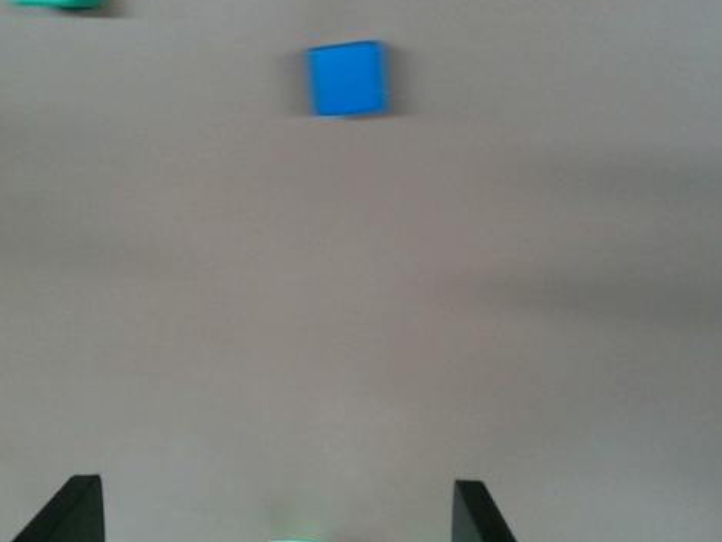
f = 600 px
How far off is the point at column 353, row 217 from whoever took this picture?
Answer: 524 mm
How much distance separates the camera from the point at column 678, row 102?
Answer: 473 mm
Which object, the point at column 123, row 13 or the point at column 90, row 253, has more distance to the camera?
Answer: the point at column 90, row 253
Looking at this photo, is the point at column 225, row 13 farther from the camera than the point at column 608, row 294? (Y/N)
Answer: N
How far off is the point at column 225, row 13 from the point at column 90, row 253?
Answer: 255 mm
